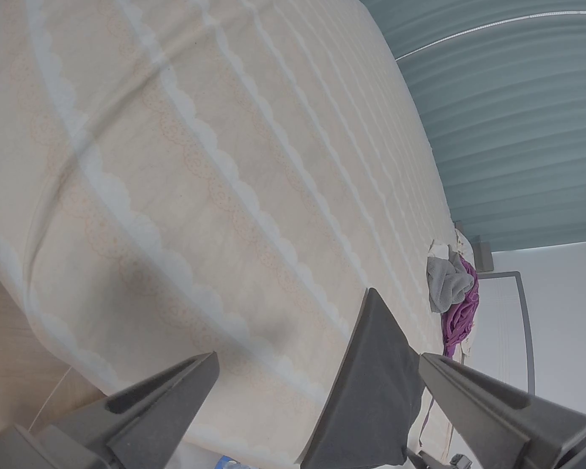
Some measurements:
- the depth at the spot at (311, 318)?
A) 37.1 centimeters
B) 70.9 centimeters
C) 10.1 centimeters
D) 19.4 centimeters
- D
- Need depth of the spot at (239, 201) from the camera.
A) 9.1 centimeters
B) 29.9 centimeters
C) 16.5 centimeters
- C
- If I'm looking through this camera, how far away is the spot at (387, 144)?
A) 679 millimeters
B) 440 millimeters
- B
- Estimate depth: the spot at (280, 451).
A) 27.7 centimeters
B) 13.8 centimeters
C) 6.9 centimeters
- B
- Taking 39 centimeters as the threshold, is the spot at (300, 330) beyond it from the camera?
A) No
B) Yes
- A
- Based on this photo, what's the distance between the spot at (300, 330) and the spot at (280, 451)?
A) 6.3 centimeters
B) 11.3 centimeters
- B
